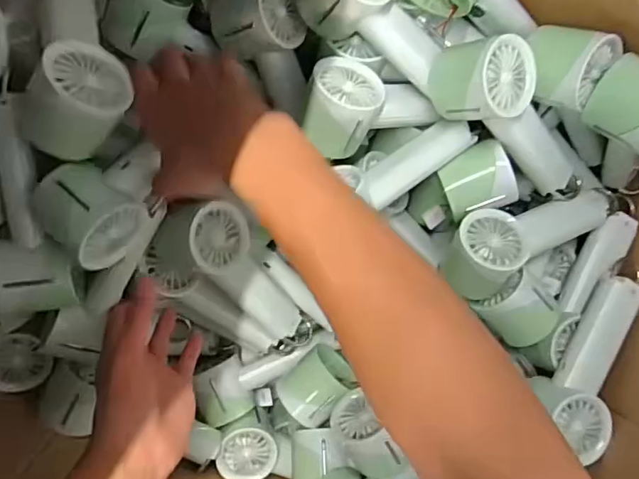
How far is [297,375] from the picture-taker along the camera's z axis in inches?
22.20

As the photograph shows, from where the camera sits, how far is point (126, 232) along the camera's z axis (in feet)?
1.38

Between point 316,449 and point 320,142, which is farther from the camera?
point 316,449

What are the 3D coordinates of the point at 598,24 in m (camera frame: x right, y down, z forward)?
(0.231, -0.178, 0.452)

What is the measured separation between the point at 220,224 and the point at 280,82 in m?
0.14

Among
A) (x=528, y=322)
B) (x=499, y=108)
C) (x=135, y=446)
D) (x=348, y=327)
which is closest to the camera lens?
(x=348, y=327)

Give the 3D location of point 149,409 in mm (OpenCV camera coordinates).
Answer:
(-117, 118, 373)

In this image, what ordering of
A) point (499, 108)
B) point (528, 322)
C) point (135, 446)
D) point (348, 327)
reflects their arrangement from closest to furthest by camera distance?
point (348, 327) < point (135, 446) < point (499, 108) < point (528, 322)

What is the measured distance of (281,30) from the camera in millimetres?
464

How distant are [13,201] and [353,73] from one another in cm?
29.3

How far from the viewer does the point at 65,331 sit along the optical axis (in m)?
0.47

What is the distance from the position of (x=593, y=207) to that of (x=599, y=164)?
0.05m

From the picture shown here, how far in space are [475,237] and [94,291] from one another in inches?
13.41

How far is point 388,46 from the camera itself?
0.46 metres

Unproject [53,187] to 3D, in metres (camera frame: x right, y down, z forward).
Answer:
(-0.199, -0.039, 0.402)

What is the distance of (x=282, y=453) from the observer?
579 millimetres

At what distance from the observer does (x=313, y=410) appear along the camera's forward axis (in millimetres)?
547

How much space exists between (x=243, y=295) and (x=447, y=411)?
0.961 feet

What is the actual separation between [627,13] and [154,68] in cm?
37.0

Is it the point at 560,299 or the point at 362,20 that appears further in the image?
the point at 560,299

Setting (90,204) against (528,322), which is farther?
(528,322)

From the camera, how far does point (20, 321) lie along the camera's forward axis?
50.7 cm

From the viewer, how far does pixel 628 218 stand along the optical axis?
54.6 cm
